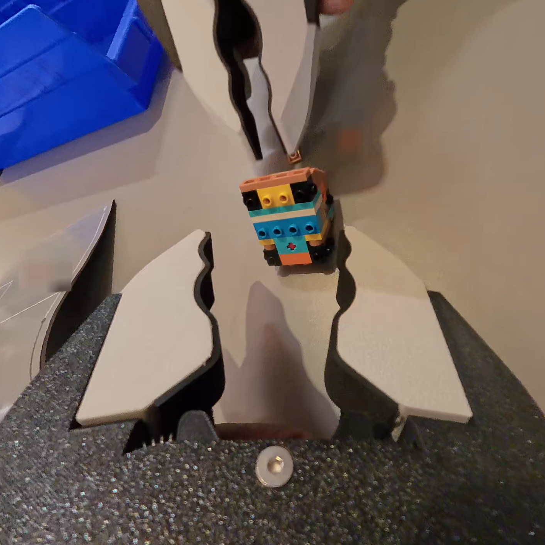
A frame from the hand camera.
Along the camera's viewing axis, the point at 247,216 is 19.5 centimetres out.
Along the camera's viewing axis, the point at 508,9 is 16.6 centimetres out.
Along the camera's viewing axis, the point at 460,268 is 13.3 centimetres out.
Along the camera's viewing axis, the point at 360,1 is 22.1 centimetres out.
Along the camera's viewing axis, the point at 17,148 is 35.1 centimetres out.
